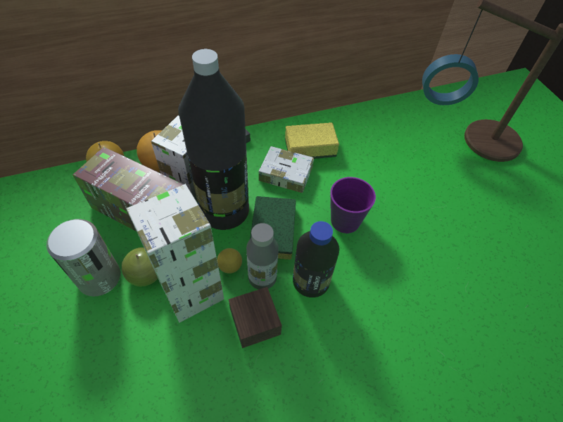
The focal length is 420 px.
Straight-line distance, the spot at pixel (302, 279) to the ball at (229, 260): one hundred seventeen millimetres.
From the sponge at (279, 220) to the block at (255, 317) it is one hundred eighty-two millimetres.
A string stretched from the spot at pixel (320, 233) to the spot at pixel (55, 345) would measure four hundred twelve millimetres.
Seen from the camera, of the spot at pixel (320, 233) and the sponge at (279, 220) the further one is the sponge at (279, 220).
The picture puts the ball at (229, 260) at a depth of six hundred forty-five millimetres.
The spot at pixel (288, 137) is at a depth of eight hundred eight millimetres.
